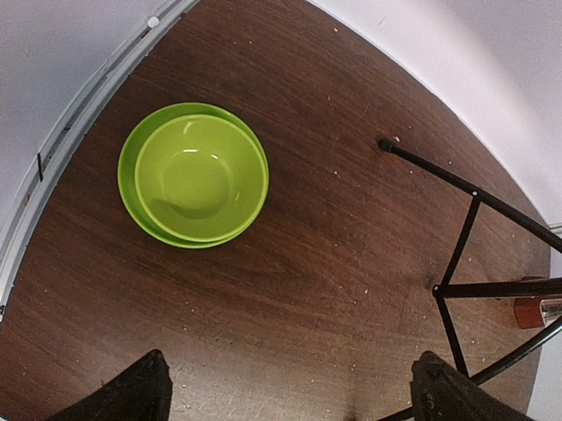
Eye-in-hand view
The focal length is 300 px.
Guess how far point [84, 169] is from the lens. 24.5 centimeters
Which has more distance from the camera: point [130, 216] or point [516, 111]? Point [516, 111]
Depth to point [286, 67], please. 36.6 centimeters
I wonder if point [403, 116] is further away from the camera than point [92, 42]. Yes
How far away does point [416, 331] sit from the point where this was shot? 37.7 centimeters
